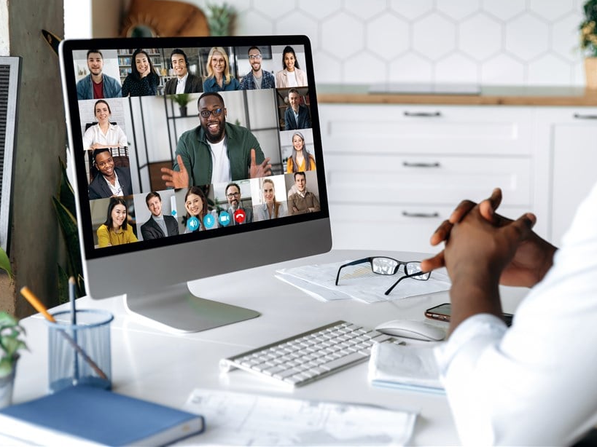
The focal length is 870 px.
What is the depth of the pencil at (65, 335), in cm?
108.2
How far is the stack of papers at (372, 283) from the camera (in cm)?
168.5
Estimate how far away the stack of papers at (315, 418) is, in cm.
102.8
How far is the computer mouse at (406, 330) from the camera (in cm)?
136.3
